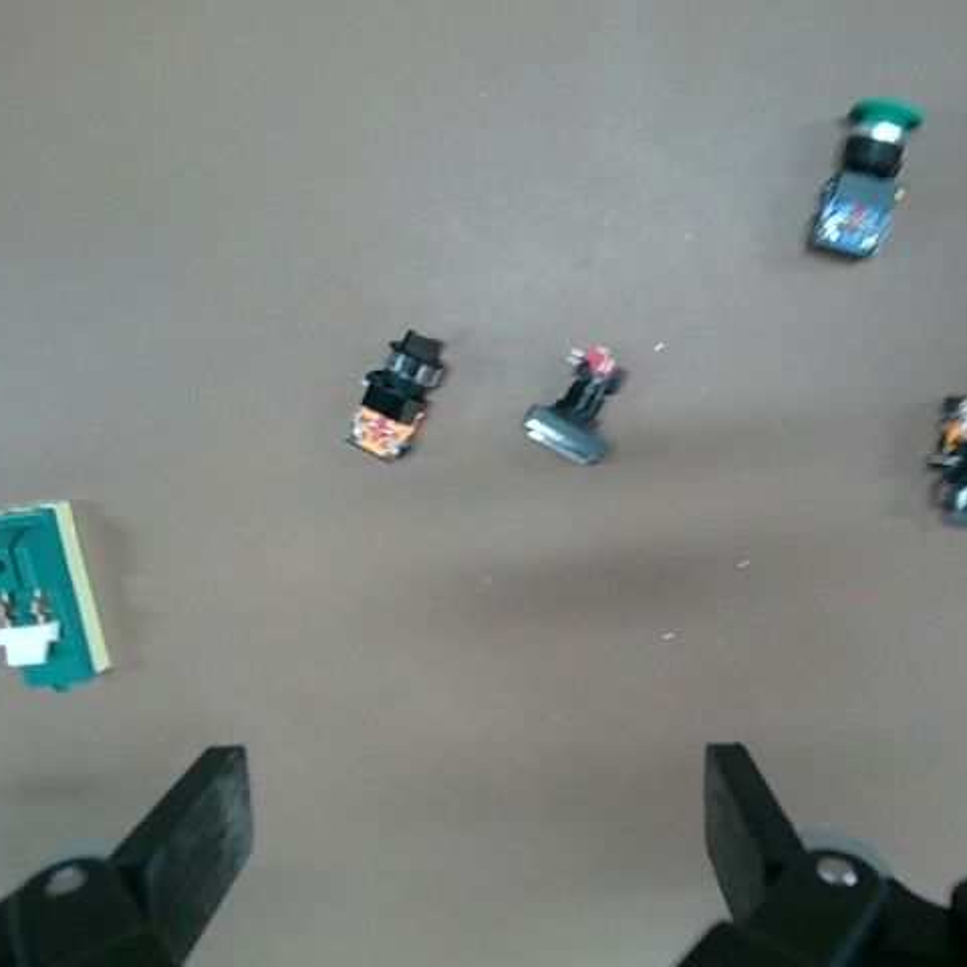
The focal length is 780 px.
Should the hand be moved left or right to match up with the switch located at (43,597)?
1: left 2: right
1

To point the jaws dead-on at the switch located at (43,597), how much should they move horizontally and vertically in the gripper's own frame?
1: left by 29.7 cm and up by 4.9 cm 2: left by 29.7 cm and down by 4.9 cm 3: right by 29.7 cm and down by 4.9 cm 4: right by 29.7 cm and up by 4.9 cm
2

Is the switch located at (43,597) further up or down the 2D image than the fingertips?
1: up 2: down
1

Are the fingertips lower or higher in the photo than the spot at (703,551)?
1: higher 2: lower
2

